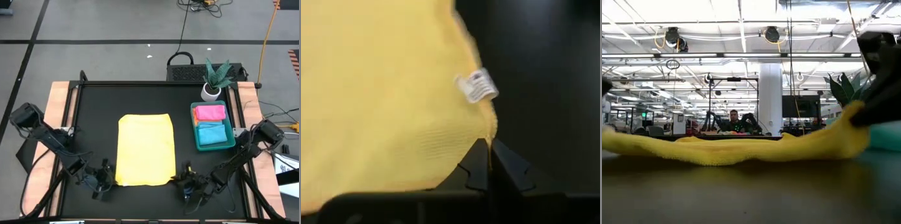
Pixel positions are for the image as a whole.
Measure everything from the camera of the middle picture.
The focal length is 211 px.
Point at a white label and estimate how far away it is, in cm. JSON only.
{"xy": [477, 86], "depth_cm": 13.3}
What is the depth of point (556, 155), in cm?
13.8
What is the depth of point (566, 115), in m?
0.152
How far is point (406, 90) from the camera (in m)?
0.145
